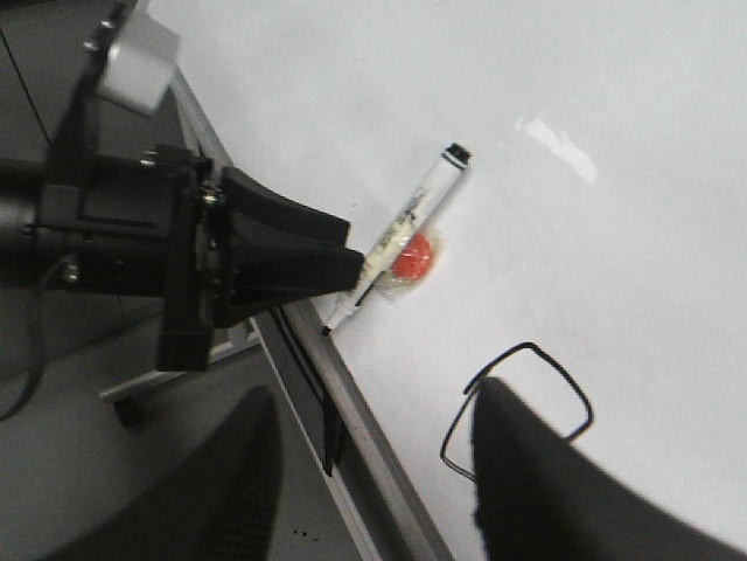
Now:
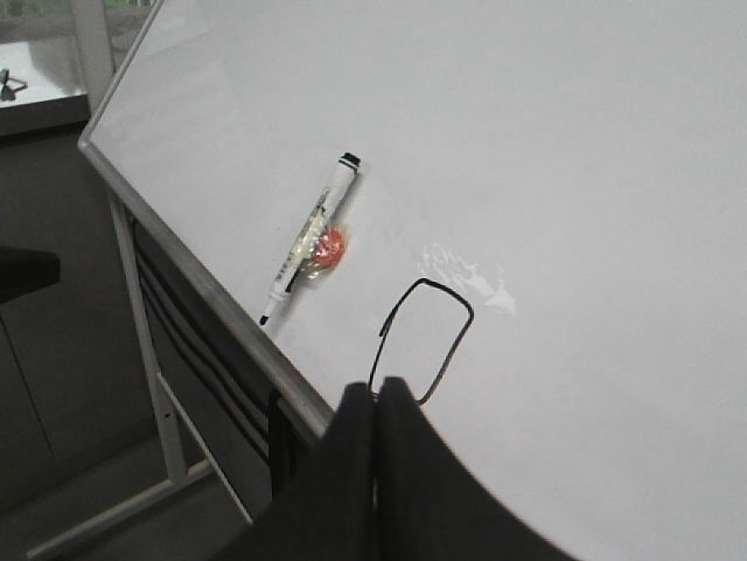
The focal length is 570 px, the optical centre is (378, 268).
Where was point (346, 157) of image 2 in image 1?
[452, 150]
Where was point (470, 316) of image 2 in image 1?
[588, 417]
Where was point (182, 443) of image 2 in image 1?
hidden
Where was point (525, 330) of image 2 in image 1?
[665, 471]
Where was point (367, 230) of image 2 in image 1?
[465, 249]
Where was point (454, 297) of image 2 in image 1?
[568, 382]
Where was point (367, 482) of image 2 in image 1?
on the gripper
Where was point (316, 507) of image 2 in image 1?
on the gripper
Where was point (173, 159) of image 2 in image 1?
[238, 69]
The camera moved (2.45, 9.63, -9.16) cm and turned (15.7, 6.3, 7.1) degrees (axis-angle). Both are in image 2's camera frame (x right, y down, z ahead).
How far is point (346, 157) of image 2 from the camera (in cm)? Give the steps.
In image 1: (452, 150)
Lens distortion: small
Without the rotation = (452, 150) rotated by (-15.7, -6.3, -7.1) degrees = (383, 304)
Parallax in y = 304 - 157 = 147 px
Pixels from centre = 304 - 268 = 36 px
Depth = (focal length * move down - pixels from centre * move ahead) / parallax = (570 * 9.63 - 36 * (-9.16)) / 147 = (5489.1 - (-329.76)) / 147 = 5818.86 / 147 = 39.6 cm
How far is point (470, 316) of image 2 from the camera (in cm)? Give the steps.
In image 1: (588, 417)
Lens distortion: small
Without the rotation = (588, 417) rotated by (-15.7, -6.3, -7.1) degrees = (566, 565)
Parallax in y = 565 - 316 = 249 px
Pixels from centre = 565 - 268 = 297 px
Depth = (focal length * move down - pixels from centre * move ahead) / parallax = (570 * 9.63 - 297 * (-9.16)) / 249 = (5489.1 - (-2720.52)) / 249 = 8209.62 / 249 = 33.0 cm
